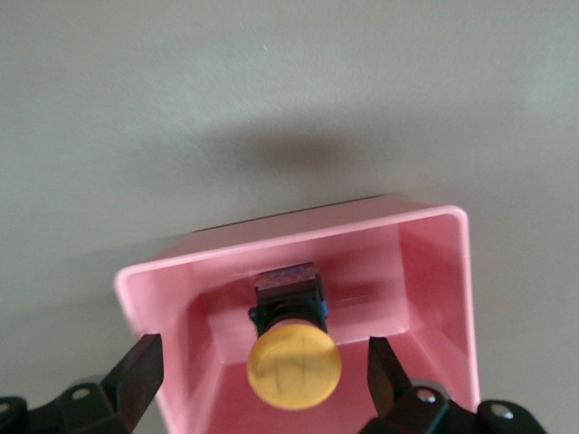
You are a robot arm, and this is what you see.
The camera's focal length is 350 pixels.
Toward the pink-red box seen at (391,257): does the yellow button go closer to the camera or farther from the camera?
Farther
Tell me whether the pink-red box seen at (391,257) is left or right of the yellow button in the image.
Right
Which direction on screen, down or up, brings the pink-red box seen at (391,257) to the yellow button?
Down
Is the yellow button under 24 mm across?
No
